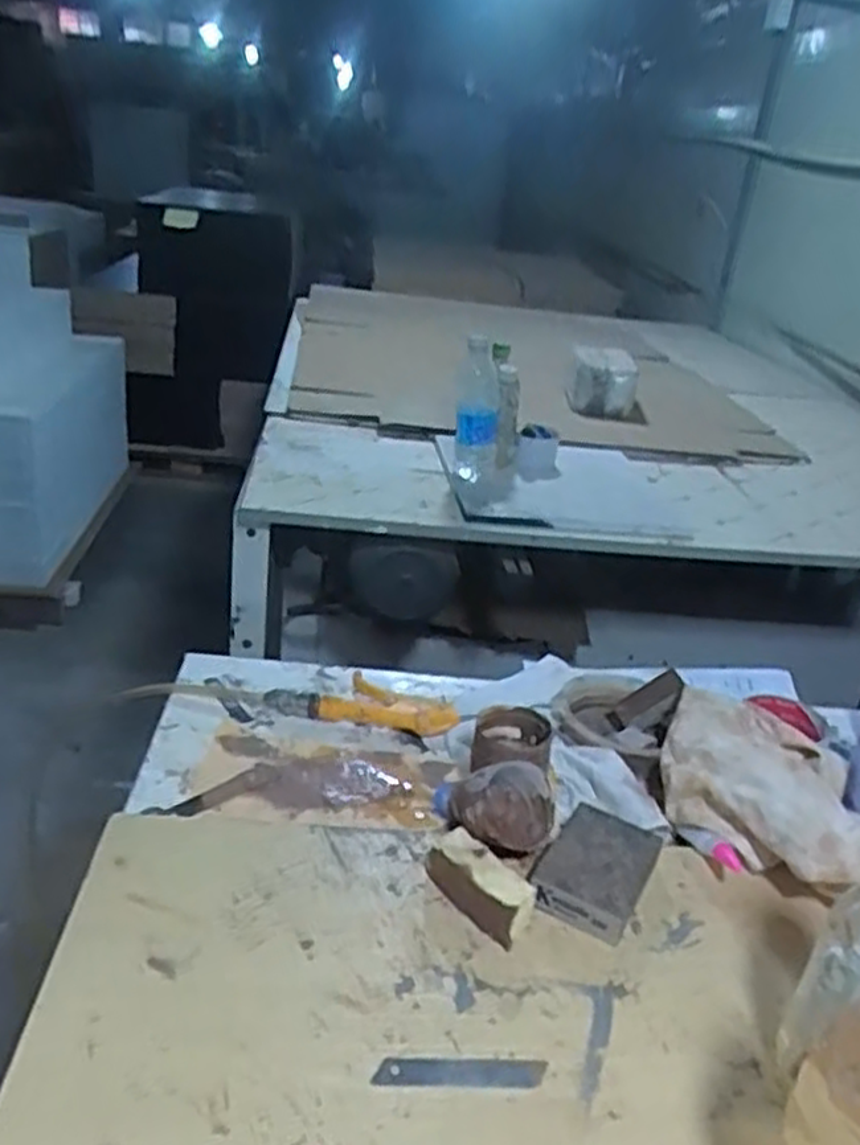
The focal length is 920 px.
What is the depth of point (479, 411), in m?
1.33
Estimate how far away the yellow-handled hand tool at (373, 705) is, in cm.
86.3
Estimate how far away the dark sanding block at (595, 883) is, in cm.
66.6
